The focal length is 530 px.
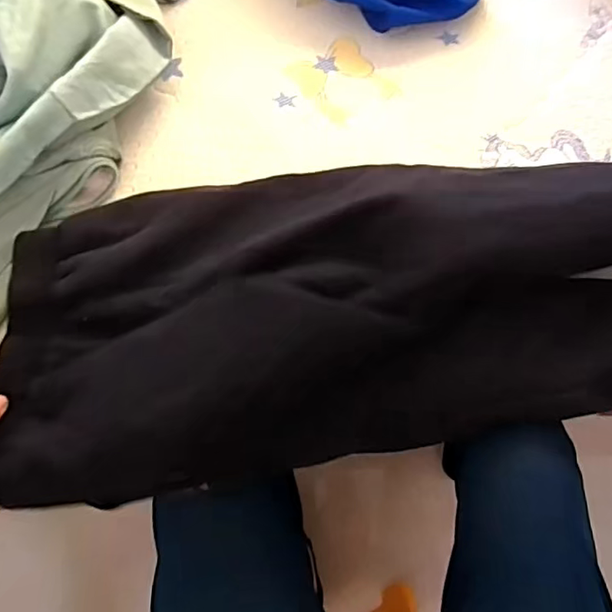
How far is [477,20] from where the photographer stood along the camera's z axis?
596mm

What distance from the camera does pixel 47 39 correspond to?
0.497 m

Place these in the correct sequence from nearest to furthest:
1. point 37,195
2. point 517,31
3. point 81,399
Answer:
point 81,399 → point 37,195 → point 517,31

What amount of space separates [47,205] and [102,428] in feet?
0.769

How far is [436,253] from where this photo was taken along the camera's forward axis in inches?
17.70

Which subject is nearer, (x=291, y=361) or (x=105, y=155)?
(x=291, y=361)

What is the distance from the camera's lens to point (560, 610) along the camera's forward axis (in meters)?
0.442

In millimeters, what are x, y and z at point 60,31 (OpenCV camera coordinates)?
(-228, -261, 504)

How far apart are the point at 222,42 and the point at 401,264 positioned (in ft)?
1.185

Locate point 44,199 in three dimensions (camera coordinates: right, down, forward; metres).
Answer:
(-0.248, -0.106, 0.526)

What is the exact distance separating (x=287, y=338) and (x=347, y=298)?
0.060 meters

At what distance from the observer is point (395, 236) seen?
44.6 cm

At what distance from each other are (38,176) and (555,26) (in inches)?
23.45

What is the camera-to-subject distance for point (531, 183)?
1.522 ft

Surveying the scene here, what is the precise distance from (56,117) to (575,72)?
55.1 centimetres

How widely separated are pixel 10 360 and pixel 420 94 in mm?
485

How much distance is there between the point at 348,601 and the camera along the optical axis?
928 mm

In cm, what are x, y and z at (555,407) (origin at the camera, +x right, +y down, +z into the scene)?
(22.0, 8.7, 44.6)

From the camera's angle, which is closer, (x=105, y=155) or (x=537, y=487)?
(x=537, y=487)

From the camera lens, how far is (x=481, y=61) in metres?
0.576

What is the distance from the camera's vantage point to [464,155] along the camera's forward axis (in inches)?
21.41

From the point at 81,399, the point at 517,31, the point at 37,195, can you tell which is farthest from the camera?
the point at 517,31

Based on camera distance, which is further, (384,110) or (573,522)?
(384,110)
